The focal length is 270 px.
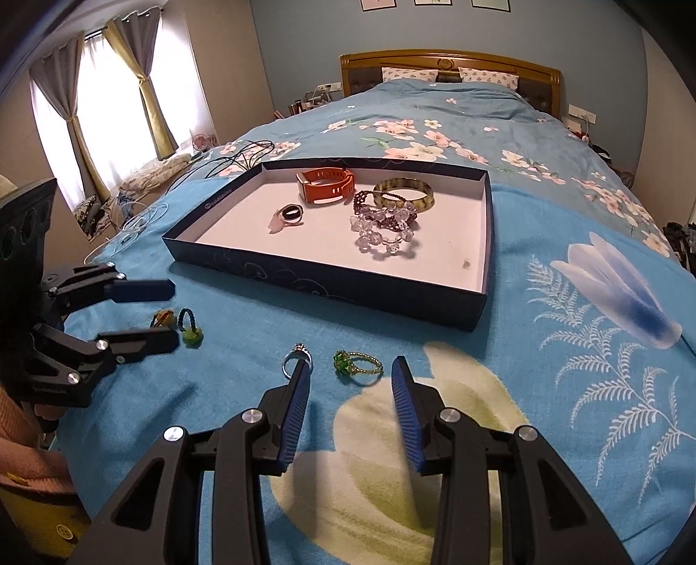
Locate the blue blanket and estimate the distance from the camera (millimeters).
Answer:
(544, 348), 127 millimeters

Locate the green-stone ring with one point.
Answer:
(357,366)

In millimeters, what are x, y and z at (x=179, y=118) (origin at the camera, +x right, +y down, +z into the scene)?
(-1622, -1749, 1713)

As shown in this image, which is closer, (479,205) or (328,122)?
(479,205)

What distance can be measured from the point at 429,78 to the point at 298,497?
2.200m

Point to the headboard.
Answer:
(448, 65)

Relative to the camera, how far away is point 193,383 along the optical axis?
0.146 m

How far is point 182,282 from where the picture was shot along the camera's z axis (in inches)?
8.58

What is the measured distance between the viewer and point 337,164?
0.293m

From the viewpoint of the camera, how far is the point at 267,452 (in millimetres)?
66

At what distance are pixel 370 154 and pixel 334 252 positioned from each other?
387 mm

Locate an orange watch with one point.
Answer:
(326, 185)

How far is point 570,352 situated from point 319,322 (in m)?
0.163

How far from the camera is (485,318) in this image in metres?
0.149

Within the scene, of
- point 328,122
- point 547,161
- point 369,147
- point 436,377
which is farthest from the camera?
point 328,122

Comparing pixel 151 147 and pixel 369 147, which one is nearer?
pixel 369 147

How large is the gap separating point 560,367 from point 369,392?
0.375 feet

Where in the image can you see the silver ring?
[297,353]

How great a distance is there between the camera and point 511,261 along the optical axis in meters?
0.179

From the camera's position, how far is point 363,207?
24.5 centimetres

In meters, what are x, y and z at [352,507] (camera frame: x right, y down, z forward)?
(0.001, 0.092, 0.093)

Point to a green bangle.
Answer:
(405, 194)

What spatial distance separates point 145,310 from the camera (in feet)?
0.659
